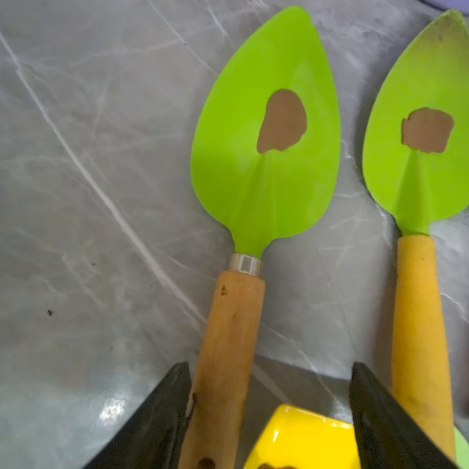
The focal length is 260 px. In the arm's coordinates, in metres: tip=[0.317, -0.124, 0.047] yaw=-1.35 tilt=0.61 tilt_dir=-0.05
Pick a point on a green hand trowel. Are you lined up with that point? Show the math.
Green hand trowel: pixel (266, 147)
Where the gripper would land if it went straight down: (255, 349)
Error right in the picture ~ 0.004 m
Error up in the picture ~ 0.093 m
Picture right, in the arm's axes = (cos(yaw), sin(yaw)) = (cos(-1.35), sin(-1.35)) = (0.219, -0.976)
Picture up, in the arm's axes = (-sin(yaw), cos(yaw)) = (0.976, 0.219)
Move = error right * picture right + error up * picture up = 0.004 * (0.219, -0.976) + 0.093 * (0.976, 0.219) = (0.092, 0.016) m
New position = tip + move = (0.317, -0.124) + (0.092, 0.016) = (0.409, -0.108) m
Length of the move = sqrt(0.092**2 + 0.016**2) = 0.093 m
Lined up (within 0.02 m)? 0.093 >= 0.02, so no
